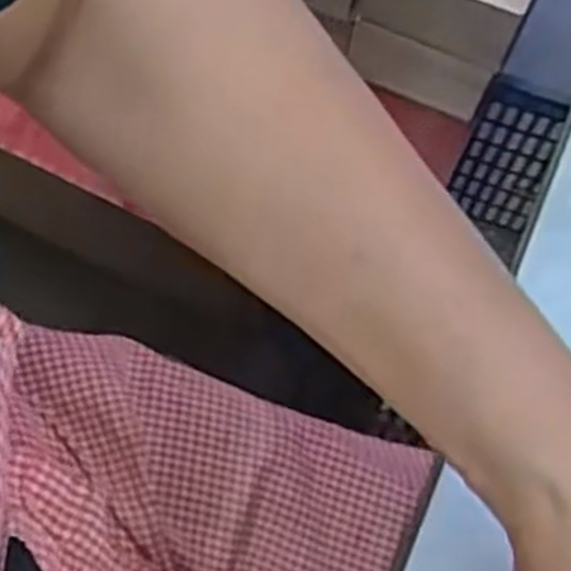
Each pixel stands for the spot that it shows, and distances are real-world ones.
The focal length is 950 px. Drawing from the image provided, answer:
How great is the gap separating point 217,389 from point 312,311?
181 millimetres

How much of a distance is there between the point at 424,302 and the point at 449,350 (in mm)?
14

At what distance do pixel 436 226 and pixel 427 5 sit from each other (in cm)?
39.3

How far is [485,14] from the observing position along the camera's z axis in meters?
0.608

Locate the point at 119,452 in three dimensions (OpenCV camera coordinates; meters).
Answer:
(-0.071, 0.071, 0.402)

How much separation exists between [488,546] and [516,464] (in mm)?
112

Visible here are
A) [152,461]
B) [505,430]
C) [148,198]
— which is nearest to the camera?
[505,430]

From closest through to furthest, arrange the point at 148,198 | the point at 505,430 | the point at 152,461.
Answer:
the point at 505,430 < the point at 148,198 < the point at 152,461

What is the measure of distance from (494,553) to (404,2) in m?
0.388

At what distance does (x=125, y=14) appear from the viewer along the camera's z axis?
0.257 m

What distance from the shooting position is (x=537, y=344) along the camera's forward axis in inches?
10.49

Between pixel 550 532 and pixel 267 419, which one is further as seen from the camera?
pixel 267 419

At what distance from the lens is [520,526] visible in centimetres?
26.4

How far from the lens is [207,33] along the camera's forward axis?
262 millimetres

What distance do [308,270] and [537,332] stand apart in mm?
64

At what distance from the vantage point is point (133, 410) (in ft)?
1.356

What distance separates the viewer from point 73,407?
401 millimetres

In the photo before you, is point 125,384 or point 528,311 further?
point 125,384

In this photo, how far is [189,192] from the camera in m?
0.271

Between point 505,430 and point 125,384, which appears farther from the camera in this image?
point 125,384

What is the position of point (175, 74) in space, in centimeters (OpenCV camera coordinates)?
(-3.1, -5.9, 26.1)

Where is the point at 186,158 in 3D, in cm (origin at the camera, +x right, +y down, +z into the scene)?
(-2.8, -3.6, 26.5)

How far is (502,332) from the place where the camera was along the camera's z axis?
0.868 ft
